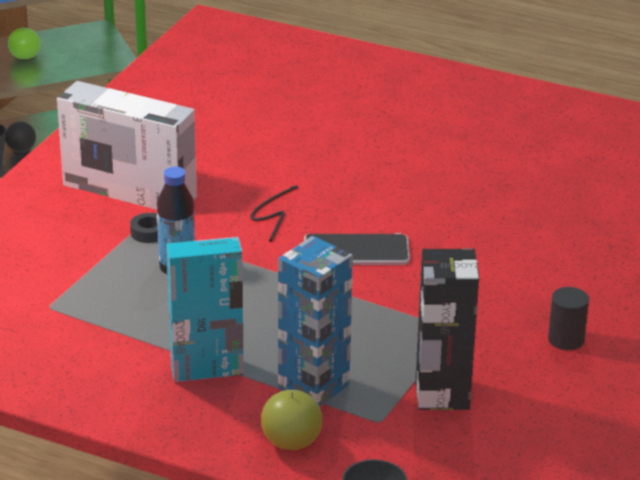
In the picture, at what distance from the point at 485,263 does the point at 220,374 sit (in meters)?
0.47

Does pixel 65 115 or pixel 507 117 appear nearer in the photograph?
pixel 65 115

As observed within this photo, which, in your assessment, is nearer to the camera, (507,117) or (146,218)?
(146,218)

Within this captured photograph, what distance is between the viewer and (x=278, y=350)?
99.81 inches

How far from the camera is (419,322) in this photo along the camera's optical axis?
99.13 inches

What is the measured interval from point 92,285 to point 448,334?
1.887 feet

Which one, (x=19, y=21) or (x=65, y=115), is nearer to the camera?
(x=65, y=115)

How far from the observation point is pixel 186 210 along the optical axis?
2.73m

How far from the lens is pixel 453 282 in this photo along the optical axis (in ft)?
7.95

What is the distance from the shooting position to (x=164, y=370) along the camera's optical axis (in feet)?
8.55

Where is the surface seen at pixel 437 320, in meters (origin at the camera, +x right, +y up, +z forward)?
(0.149, -0.102, 2.457)

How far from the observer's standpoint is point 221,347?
2.56 metres

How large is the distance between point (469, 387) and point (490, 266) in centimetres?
34.3

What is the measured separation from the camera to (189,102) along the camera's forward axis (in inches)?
126.39

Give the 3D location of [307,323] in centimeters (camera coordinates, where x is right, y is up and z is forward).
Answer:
(-1.6, -10.7, 247.2)

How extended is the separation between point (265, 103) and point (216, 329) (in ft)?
2.46

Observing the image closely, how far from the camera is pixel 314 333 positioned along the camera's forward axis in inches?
97.32
